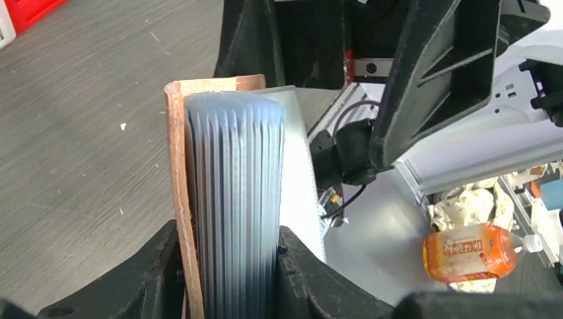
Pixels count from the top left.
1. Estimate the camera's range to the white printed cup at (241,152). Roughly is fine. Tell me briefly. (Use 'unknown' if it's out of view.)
unknown
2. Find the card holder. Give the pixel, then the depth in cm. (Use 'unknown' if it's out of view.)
(235,236), 10 cm
